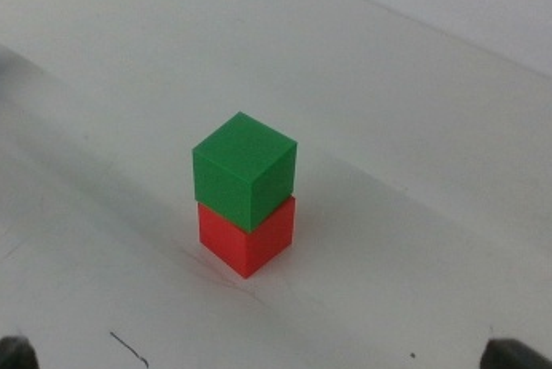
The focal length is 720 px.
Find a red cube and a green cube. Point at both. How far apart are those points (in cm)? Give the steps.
Red cube: at (241, 248), depth: about 50.7 cm
Green cube: at (244, 158), depth: about 46.1 cm
Offset in the image plane: about 6.1 cm
Depth offset = 50.7 - 46.1 = 4.6 cm
Distance = sqrt(offset in the image plane^2 + depth offset^2) = sqrt(6.1^2 + 4.6^2) = 7.6 cm
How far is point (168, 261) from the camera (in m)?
0.537
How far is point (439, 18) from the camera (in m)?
0.728
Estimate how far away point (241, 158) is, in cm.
46.1
